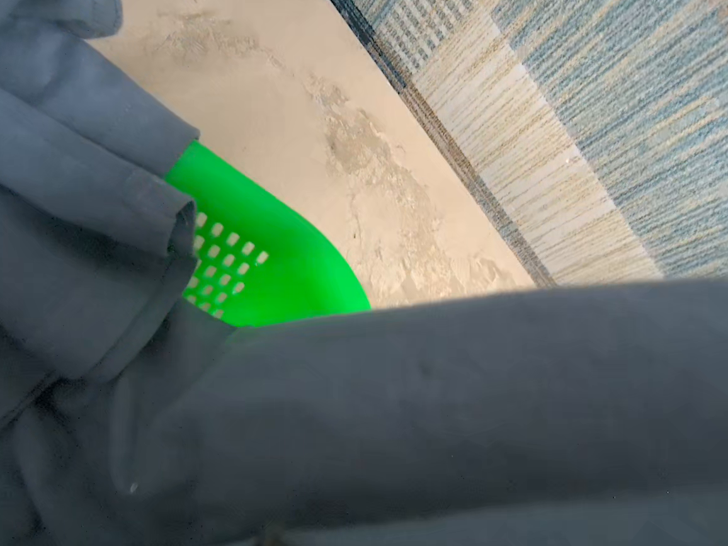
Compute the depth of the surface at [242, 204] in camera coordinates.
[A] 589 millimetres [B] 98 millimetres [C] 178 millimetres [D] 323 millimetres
[C]
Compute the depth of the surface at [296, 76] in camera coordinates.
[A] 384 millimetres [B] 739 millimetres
[A]
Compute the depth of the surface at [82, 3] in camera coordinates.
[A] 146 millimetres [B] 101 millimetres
[A]
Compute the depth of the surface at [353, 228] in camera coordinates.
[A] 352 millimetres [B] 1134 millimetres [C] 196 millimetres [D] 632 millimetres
[A]
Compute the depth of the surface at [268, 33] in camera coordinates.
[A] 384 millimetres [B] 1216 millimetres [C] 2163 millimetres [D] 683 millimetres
[A]
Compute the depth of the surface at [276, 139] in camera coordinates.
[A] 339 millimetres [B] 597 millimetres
[A]
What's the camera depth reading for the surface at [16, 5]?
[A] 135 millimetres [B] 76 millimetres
[A]
